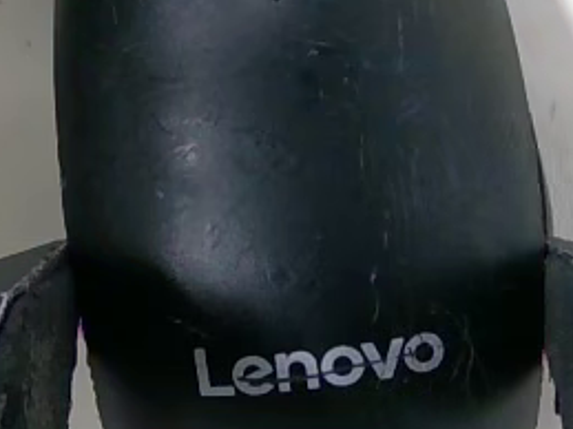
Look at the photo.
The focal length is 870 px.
What depth does the camera see the spot at pixel (x=525, y=105) at in cm? Answer in JSON.
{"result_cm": 10.6}
How far back from the lens is the spot at pixel (x=363, y=352) in cm? Answer in JSON.
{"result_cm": 8.5}
Estimate the distance that separates the spot at pixel (x=313, y=65) and the spot at pixel (x=487, y=63). In cm, please. Answer in JSON.
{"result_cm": 2.2}
